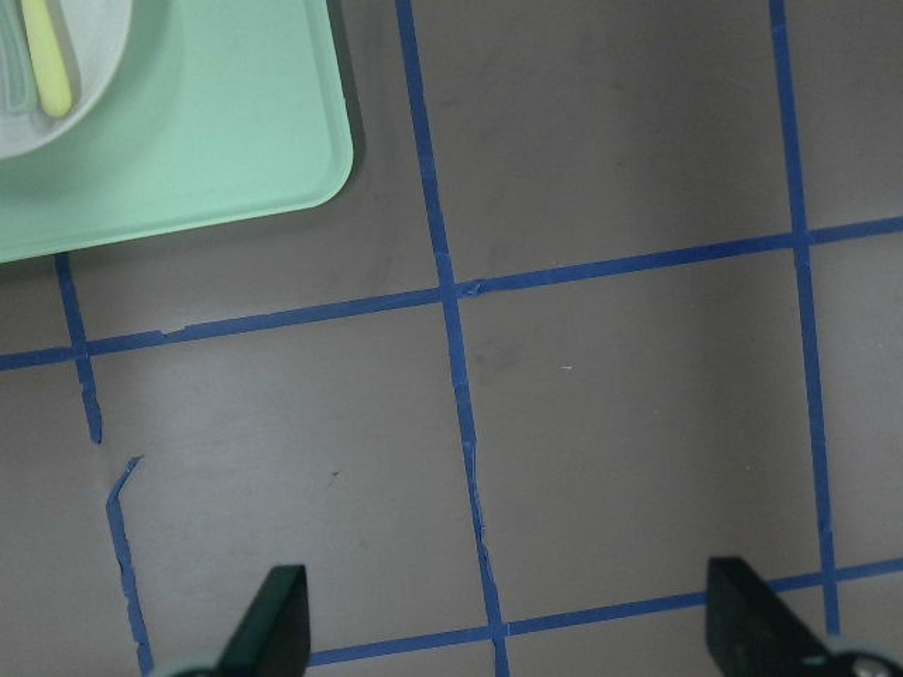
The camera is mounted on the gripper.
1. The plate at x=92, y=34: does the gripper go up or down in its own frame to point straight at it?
Up.
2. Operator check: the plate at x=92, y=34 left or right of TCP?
Left.
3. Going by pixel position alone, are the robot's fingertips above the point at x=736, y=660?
Yes.
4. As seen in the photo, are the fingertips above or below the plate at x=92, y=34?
Below.
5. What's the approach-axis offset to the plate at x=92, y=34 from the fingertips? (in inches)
10.6in.
